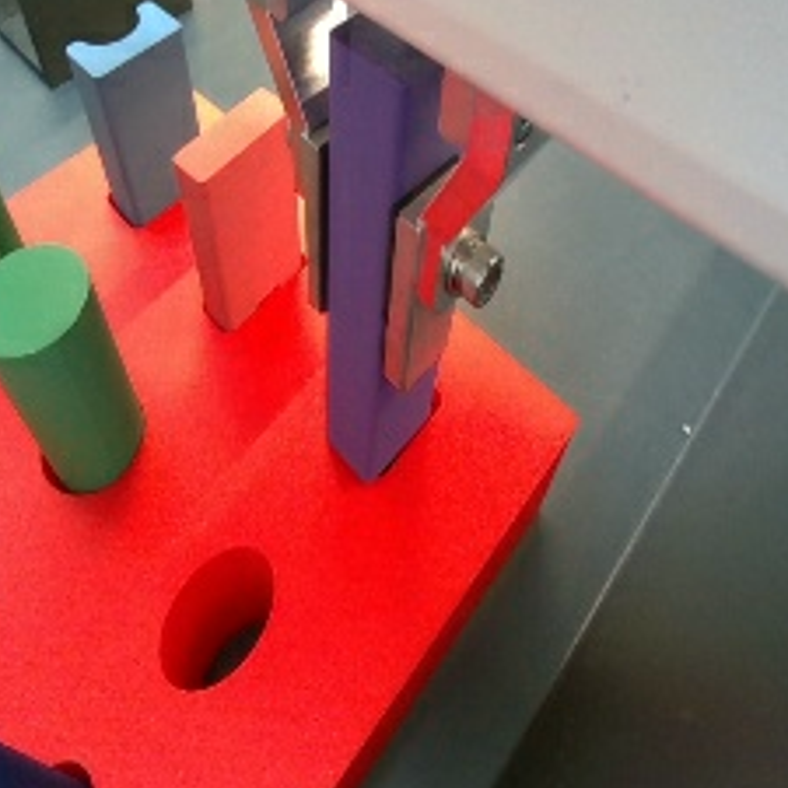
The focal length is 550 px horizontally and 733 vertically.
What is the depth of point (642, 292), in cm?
28.2
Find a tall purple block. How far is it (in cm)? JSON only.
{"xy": [386, 96], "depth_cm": 10.5}
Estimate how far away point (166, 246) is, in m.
0.228
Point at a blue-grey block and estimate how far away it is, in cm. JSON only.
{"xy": [138, 96], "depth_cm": 20.6}
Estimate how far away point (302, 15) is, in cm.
11.8
